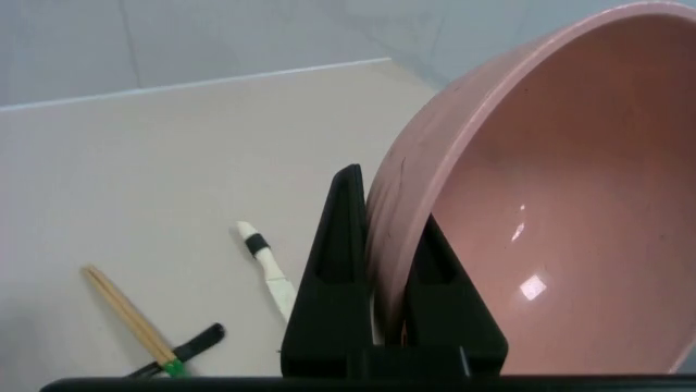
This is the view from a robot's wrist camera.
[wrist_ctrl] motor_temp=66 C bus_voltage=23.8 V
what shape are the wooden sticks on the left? They're long, thin and straight.
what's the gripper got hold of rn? rim of a pink bowl
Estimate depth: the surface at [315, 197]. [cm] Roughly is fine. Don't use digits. fifty-three centimetres
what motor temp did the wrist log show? 66 C
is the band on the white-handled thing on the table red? no, it's black
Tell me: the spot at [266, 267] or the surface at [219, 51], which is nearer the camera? the spot at [266, 267]
